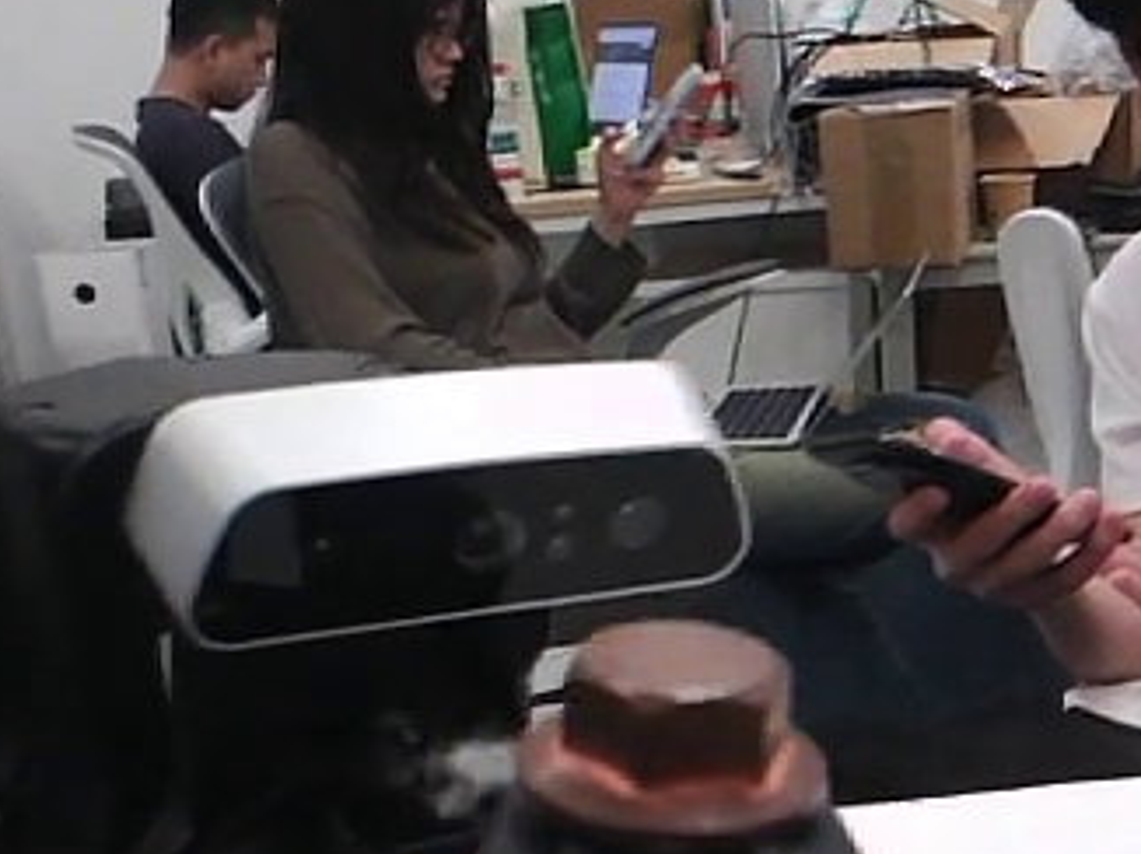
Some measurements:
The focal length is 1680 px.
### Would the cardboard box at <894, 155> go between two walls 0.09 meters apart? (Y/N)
N

